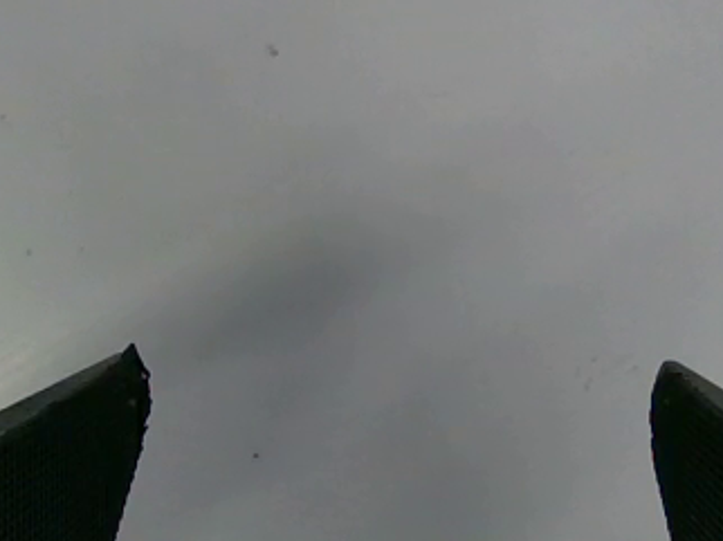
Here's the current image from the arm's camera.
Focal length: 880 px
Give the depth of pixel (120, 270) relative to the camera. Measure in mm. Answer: Roughly 293 mm.
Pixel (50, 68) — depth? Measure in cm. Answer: Its depth is about 29.7 cm.
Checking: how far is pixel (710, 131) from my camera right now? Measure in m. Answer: Looks like 0.364 m.
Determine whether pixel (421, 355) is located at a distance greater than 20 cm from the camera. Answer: yes
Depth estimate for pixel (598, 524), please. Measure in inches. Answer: The camera is 12.8 in from pixel (598, 524).
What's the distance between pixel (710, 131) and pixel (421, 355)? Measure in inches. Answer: 6.4 in or so.
